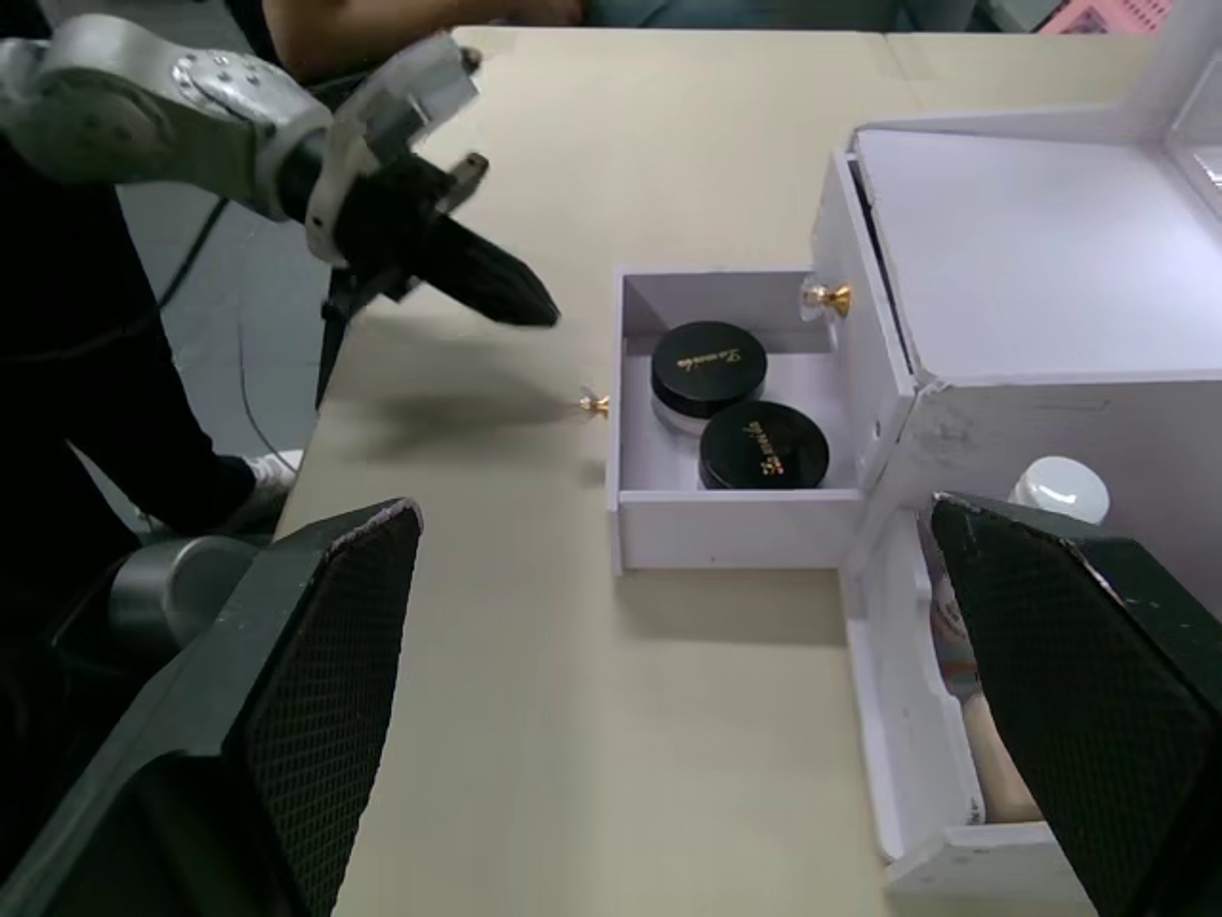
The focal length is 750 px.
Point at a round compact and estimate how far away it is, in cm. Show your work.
Position in the image: (760, 444)
Endpoints: (701, 445), (827, 445)
Size in pixels = 827 - 701 = 126 px
Real size ≈ 5.0 cm
Distance from the camera = focal length × real size / size in pixels = 750 × 5.0 / 126 = 29.8 cm
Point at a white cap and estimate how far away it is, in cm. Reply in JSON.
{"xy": [1058, 486], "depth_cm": 20.1}
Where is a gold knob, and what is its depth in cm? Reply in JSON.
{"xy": [837, 300], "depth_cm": 29.2}
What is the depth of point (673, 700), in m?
0.27
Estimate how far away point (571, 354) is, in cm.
38.6
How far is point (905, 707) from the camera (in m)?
0.24
